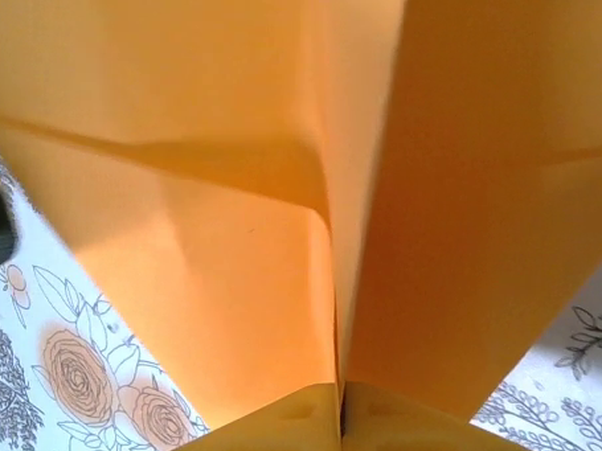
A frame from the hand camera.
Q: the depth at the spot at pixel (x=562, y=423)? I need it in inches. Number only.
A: 4.1
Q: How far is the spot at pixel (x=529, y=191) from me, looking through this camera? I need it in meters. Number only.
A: 0.094
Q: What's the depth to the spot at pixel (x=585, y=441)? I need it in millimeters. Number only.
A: 103
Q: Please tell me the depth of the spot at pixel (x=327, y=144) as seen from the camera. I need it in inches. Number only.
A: 4.6
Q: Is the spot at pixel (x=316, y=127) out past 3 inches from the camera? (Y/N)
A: Y
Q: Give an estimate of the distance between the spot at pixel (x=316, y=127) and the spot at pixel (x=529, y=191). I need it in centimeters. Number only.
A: 4.8
